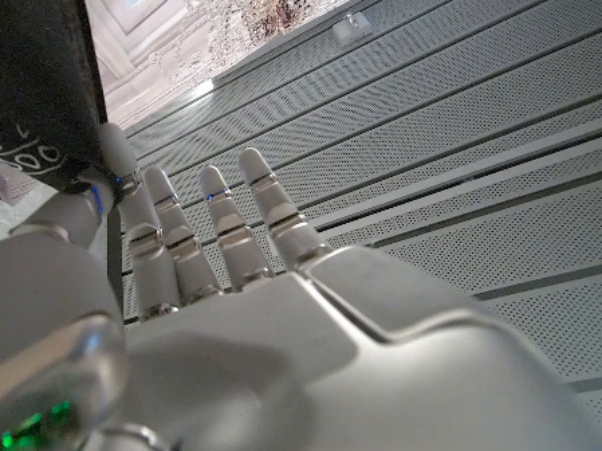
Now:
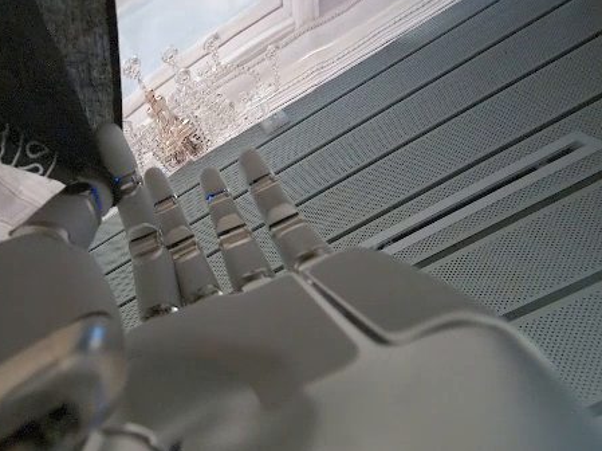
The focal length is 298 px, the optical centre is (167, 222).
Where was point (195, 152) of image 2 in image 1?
[287, 22]
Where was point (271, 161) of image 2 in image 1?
[341, 79]
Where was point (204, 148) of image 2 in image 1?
[300, 17]
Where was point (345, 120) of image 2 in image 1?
[444, 32]
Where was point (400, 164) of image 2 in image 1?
[506, 89]
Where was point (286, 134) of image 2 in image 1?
[364, 48]
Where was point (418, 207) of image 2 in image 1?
[518, 141]
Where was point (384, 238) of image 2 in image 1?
[465, 173]
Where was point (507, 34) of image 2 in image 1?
out of view
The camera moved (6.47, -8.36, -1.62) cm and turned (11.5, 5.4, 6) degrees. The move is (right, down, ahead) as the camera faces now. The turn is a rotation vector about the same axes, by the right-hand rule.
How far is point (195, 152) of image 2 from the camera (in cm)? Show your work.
In image 1: (287, 22)
Lens distortion: small, but non-square pixels can throw off triangulation
Depth ≈ 54.4 cm
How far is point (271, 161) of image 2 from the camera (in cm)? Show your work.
In image 1: (341, 79)
Lens distortion: small, but non-square pixels can throw off triangulation
Depth ≈ 143.1 cm
